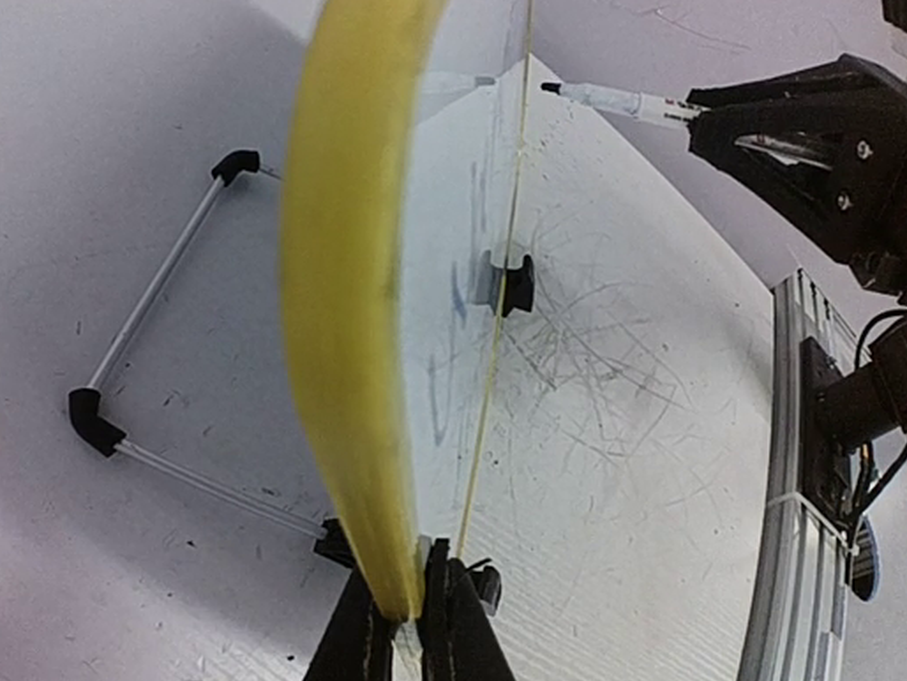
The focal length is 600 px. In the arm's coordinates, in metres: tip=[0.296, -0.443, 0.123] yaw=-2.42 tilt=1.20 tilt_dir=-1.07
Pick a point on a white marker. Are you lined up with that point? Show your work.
White marker: at (659, 110)
Where the gripper would land if lowered straight down: (242, 628)
Error right in the picture: about 0.078 m
Error up in the picture: about 0.150 m
Picture right, in the arm's axes = (cos(yaw), sin(yaw)) = (cos(-2.42), sin(-2.42)) = (-0.751, -0.661)
Picture up, in the arm's axes = (-sin(yaw), cos(yaw)) = (0.661, -0.751)
Move = error right * picture right + error up * picture up = 0.078 * (-0.751, -0.661) + 0.150 * (0.661, -0.751) = (0.041, -0.164) m
Goal = tip + move = (0.296, -0.443) + (0.041, -0.164) = (0.337, -0.607) m
Length of the move = sqrt(0.041^2 + (-0.164)^2) = 0.169 m
Lined up (within 0.02 m)? 0.169 >= 0.02, so no
